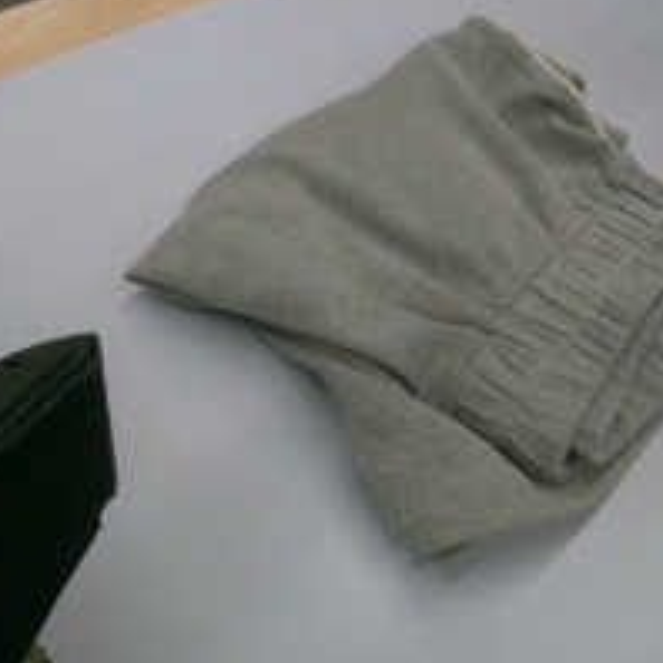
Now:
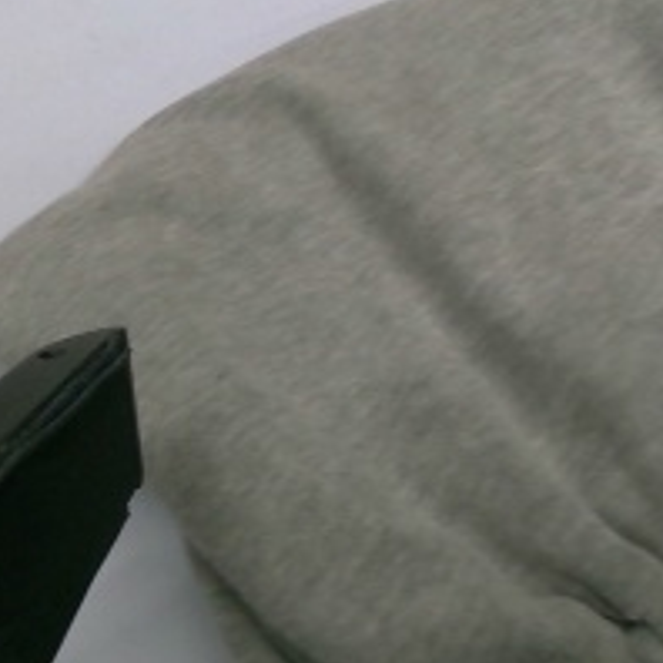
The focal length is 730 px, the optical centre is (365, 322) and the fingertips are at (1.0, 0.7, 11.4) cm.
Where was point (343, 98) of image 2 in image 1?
[308, 156]
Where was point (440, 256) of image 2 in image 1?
[374, 216]
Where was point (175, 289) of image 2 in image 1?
[252, 247]
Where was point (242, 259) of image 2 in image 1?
[279, 233]
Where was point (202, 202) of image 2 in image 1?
[252, 210]
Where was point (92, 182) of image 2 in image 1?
[193, 208]
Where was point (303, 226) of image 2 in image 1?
[303, 215]
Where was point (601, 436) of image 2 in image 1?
[462, 271]
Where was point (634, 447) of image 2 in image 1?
[476, 270]
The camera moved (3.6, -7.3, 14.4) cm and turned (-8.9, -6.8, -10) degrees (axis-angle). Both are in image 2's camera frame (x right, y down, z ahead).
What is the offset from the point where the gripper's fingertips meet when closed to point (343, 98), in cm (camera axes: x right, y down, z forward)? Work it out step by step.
In image 1: (308, 156)
Lens distortion: small
Without the rotation = (308, 156) rotated by (8.9, 6.8, 10) degrees = (435, 32)
Disparity in x = 435 − 343 = 92 px
Pixels from centre = 435 − 365 = 70 px
Depth = (focal length × move right − pixels from centre × move ahead) / disparity = (730 × 3.6 − 70 × 14.4) / 92 = (2628 − 1008) / 92 = 1620 / 92 = 17.6 cm
Right of the camera = (x − centre x) × depth / focal length = (343 − 365) × 17.6 / 730 = -0.5 cm
Down from the camera = (y − centre y) × depth / focal length = (98 − 322) × 17.6 / 730 = -5.4 cm
From the fingertips = (right, down, depth) − fingertips = (-0.5, -5.4, 17.6) − (1.0, 0.7, 11.4) = (-1.5, -6.1, 6.2) cm
Would the fingertips close on that exact spot? no
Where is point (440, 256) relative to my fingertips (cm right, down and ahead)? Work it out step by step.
In image 1: (374, 216)
Lens distortion: small
Without the rotation = (374, 216) rotated by (8.9, 6.8, 10) degrees = (492, 106)
Disparity in y = 106 − 256 = -150 px
Pixels from centre = 106 − 322 = -216 px
Depth = (focal length × move down − pixels from centre × move ahead) / disparity = (730 × (-7.3) − (-216) × 14.4) / (-150) = (-5329 − (-3110.4)) / (-150) = -2218.6 / (-150) = 14.8 cm
Right of the camera = (x − centre x) × depth / focal length = (440 − 365) × 14.8 / 730 = 1.5 cm
Down from the camera = (y − centre y) × depth / focal length = (256 − 322) × 14.8 / 730 = -1.3 cm
From the fingertips = (right, down, depth) − fingertips = (1.5, -1.3, 14.8) − (1.0, 0.7, 11.4) = (0.5, -2.0, 3.4) cm
Would the fingertips close on that exact spot? no
